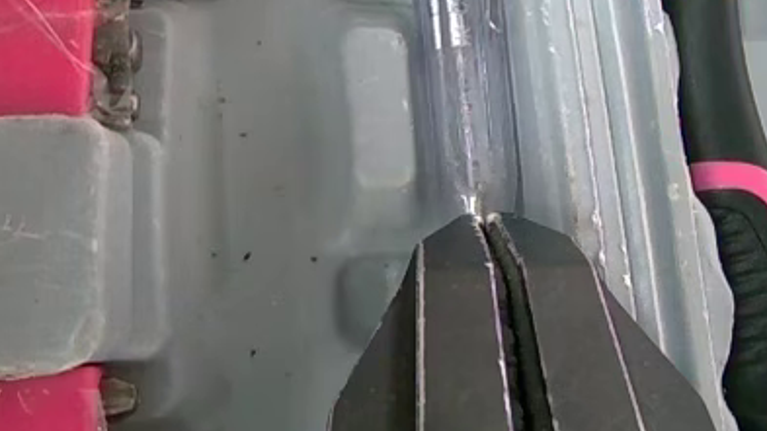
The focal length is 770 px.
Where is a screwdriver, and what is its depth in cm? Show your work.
Position in the image: (459, 59)
Endpoints: (418, 42), (504, 34)
Apparent size = √((504 − 418)² + (42 − 34)²) = 86 px
Actual size ≈ 1.2 cm
Distance = focal length × actual size / apparent size = 770 × 1.2 / 86 = 10.7 cm
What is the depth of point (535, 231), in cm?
9.4
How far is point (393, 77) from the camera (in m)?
0.11
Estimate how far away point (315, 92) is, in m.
0.11
